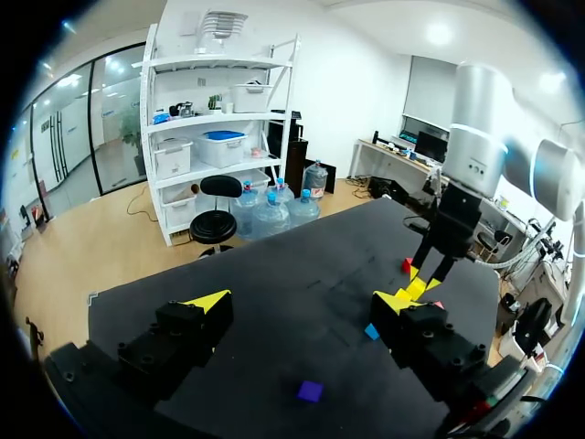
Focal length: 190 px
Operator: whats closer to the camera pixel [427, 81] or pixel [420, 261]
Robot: The closer one is pixel [420, 261].
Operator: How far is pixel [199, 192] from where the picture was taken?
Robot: The camera is 144 cm from pixel [199, 192].
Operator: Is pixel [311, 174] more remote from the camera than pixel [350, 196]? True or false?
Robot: False.
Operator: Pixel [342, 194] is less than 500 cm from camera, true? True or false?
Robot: True.
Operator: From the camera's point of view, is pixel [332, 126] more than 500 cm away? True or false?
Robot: False.
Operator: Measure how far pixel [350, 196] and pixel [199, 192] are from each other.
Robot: Estimated: 181 cm.
